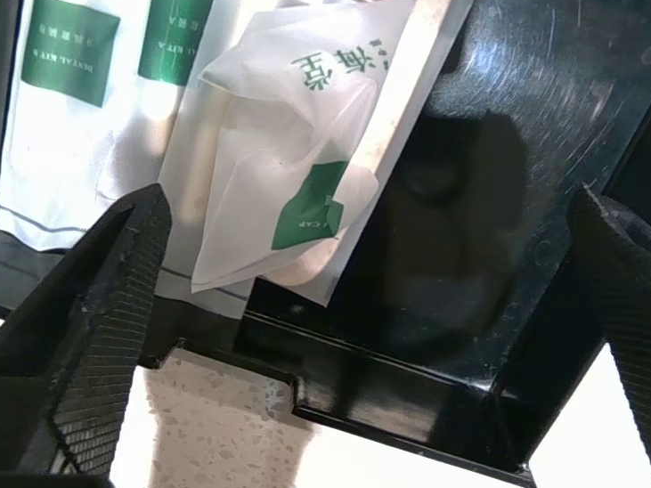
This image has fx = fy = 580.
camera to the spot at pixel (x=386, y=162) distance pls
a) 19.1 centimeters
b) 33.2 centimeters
a

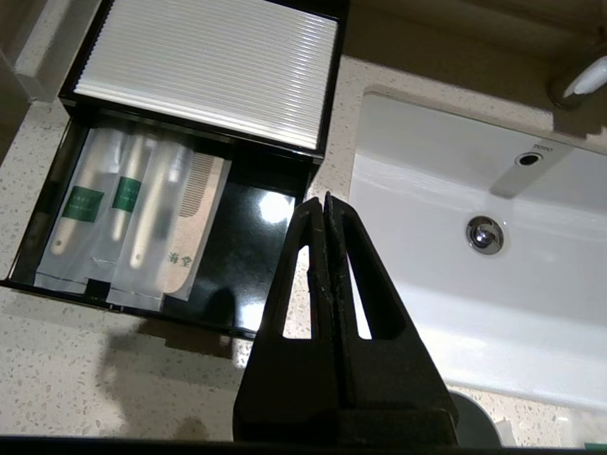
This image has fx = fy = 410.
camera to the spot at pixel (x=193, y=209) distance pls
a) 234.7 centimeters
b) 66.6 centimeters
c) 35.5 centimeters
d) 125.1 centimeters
c

